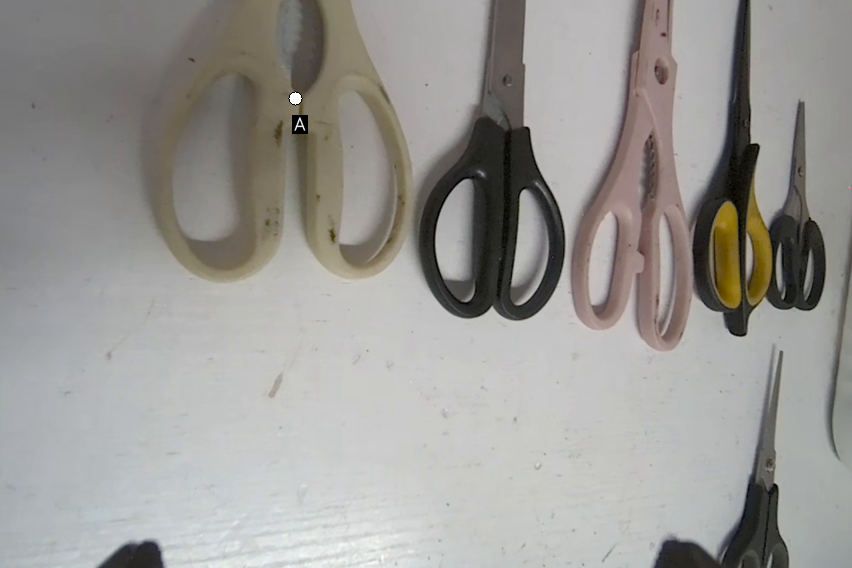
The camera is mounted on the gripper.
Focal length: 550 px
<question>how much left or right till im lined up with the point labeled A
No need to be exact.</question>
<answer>Left 37 mm</answer>
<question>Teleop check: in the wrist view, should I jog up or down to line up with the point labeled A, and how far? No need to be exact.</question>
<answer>Up 51 mm</answer>
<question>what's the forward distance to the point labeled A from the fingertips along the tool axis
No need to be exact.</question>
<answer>Approx. 112 mm</answer>
